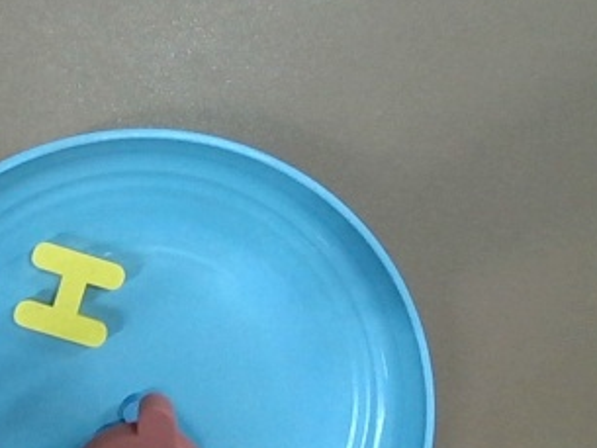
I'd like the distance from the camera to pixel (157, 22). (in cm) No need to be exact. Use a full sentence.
The depth of pixel (157, 22) is 26 centimeters.
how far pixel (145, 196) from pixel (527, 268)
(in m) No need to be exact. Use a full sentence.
As the crow flies, pixel (145, 196) to pixel (527, 268) is 0.15 meters.
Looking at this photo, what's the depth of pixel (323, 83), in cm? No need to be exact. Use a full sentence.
From where the picture was taken, pixel (323, 83) is about 27 centimeters away.
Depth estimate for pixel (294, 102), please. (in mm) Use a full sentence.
From the lens, pixel (294, 102) is about 271 millimeters away.
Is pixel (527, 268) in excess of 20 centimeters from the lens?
Yes
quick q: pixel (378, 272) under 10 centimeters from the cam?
No
